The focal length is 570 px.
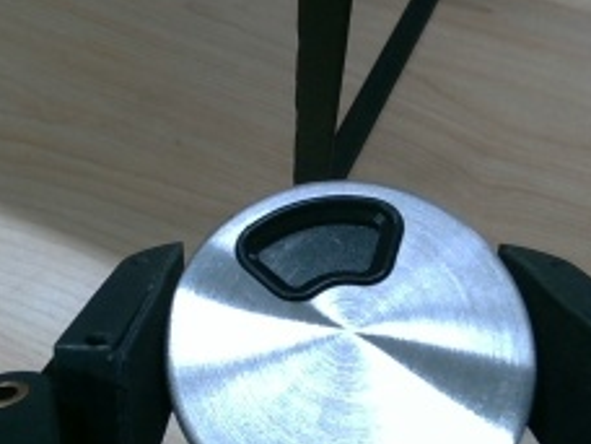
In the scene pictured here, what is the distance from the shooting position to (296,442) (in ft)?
0.240

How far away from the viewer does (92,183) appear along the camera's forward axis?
221 mm

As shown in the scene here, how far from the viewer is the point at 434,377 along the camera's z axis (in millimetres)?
78

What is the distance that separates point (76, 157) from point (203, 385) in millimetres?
175

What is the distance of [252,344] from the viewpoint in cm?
8.0

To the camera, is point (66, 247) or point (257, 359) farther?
point (66, 247)

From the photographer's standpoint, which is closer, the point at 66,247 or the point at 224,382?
the point at 224,382

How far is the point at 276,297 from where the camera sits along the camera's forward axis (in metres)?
0.084

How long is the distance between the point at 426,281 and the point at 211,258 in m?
0.033

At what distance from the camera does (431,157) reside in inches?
8.97

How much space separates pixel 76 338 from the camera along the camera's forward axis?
0.238ft

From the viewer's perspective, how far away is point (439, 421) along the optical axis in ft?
0.245

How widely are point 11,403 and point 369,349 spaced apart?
0.153 feet

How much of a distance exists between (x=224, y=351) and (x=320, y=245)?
0.023 metres

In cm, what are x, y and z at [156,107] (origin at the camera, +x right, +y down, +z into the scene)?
(-5.9, -4.9, 24.3)

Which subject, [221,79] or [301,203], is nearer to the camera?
[301,203]

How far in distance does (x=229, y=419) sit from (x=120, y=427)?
1.4 cm

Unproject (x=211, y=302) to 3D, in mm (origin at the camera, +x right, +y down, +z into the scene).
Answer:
(-13, 12, 84)

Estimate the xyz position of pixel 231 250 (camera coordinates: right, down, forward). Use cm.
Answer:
(-1.0, 0.5, 8.8)

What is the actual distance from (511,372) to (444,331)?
0.035 feet

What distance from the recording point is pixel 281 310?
0.272 ft
